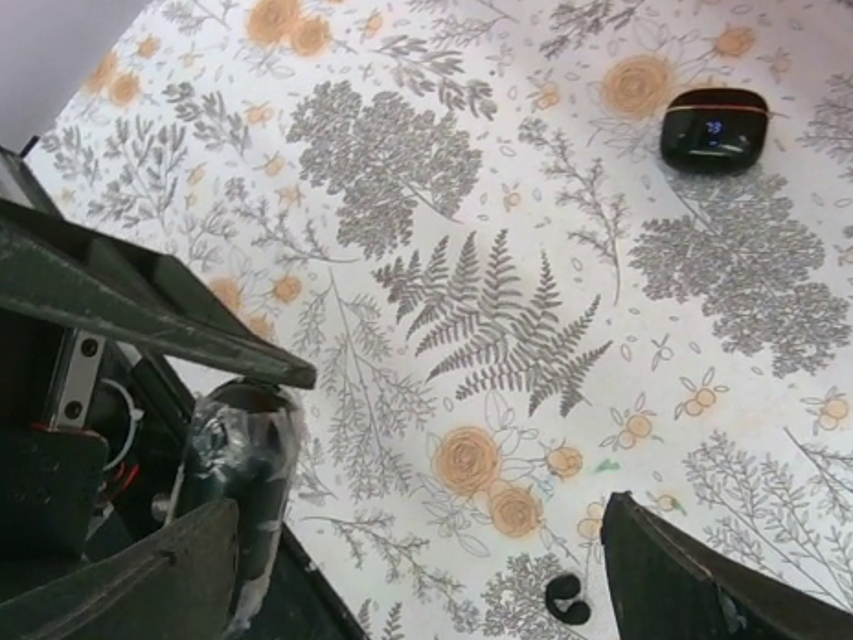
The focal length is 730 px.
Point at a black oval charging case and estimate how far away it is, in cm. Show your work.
Location: (714, 125)
Opposite edges: (662, 130), (767, 130)
Apparent span = 767 - 662 = 105 px
Actual span: about 5.2 cm
Distance from the camera = focal length * actual span / apparent span = 730 * 5.2 / 105 = 36.2 cm
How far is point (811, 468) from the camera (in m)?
0.353
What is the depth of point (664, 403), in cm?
38.4
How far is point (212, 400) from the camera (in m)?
0.165
